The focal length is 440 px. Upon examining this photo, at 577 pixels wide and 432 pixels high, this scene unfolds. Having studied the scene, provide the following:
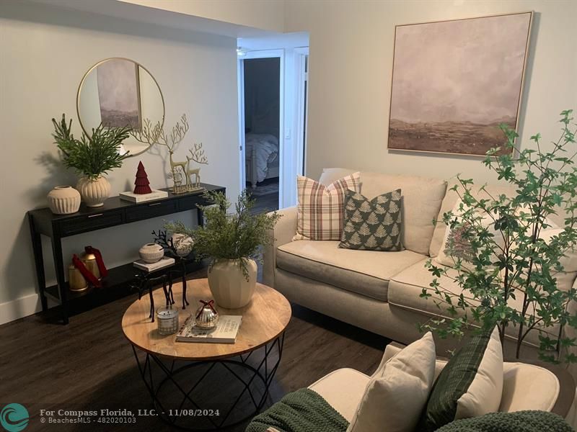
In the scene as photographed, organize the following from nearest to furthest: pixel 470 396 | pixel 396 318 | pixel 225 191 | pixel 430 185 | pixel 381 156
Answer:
pixel 470 396 → pixel 396 318 → pixel 430 185 → pixel 381 156 → pixel 225 191

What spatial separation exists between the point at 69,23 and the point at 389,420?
314 cm

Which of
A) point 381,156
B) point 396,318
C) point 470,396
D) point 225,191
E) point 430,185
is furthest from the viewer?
point 225,191

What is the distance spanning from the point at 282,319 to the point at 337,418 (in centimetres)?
68

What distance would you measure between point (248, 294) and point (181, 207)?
1.62 meters

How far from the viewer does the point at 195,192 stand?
3.60m

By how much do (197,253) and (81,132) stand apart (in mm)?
1718

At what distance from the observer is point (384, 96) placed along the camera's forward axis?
3.46 metres

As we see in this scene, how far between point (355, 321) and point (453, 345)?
24.0 inches

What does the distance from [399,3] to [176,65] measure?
186cm

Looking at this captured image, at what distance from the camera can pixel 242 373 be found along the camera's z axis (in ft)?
7.88

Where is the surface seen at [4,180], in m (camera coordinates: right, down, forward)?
(-1.83, -0.23, 2.82)

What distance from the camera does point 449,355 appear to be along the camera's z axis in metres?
2.35

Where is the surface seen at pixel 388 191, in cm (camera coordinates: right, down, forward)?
(72, -18, 316)

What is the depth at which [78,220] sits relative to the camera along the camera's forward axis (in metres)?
2.85

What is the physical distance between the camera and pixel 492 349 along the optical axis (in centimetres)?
121

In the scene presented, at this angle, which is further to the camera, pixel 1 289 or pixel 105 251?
pixel 105 251

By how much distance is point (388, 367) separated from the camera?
1.16 m

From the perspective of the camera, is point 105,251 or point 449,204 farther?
point 105,251

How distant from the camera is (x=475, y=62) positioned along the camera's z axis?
2.95m

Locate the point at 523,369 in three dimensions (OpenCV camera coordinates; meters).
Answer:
(0.69, 0.45, 1.28)

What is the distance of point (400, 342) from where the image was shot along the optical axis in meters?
2.55

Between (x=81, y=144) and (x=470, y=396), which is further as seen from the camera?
(x=81, y=144)
